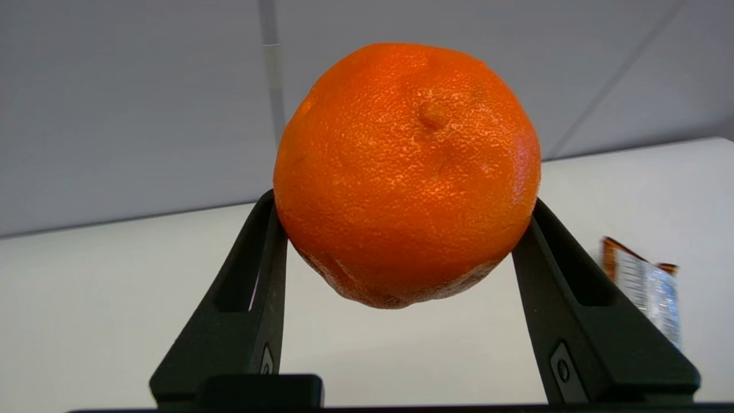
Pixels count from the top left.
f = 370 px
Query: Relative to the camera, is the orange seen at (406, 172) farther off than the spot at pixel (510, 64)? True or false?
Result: False.
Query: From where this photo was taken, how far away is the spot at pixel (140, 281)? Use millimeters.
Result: 412
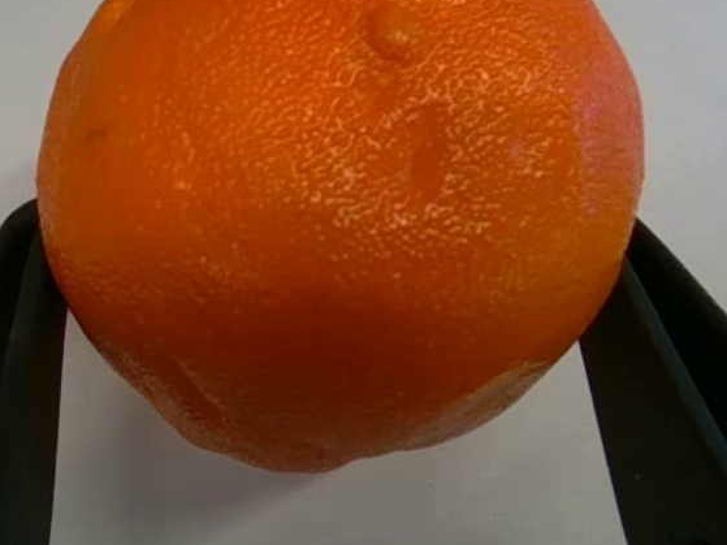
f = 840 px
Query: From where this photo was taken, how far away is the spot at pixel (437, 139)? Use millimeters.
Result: 74
